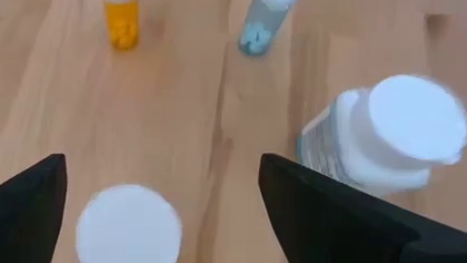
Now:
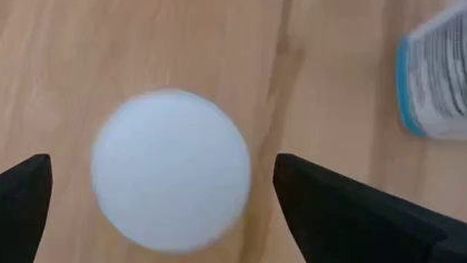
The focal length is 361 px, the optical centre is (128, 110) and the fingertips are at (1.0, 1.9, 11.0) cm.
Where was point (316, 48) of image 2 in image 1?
[241, 137]
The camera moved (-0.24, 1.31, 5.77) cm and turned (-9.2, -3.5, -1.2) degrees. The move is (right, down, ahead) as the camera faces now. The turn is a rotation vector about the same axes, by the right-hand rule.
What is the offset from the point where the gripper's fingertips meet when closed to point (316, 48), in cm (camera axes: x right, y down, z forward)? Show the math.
In image 1: (241, 137)
Lens distortion: small
Without the rotation = (241, 137) rotated by (9.2, 3.5, 1.2) degrees = (266, 82)
Shift in x = 266 - 316 = -50 px
Pixels from centre = 266 - 128 = 138 px
Depth = (focal length * move right - pixels from centre * move ahead) / shift = (361 * (-0.24) - 138 * 5.77) / (-50) = (-86.64 - 796.26) / (-50) = -882.9 / (-50) = 17.7 cm
Right of the camera = (x - centre x) * depth / focal length = (316 - 128) * 17.7 / 361 = 9.2 cm
Down from the camera = (y - centre y) * depth / focal length = (48 - 110) * 17.7 / 361 = -3.0 cm
From the fingertips = (right, down, depth) - fingertips = (9.2, -3.0, 17.7) - (1.0, 1.9, 11.0) = (8.2, -4.9, 6.7) cm
Would closing now pinch that exact spot? no
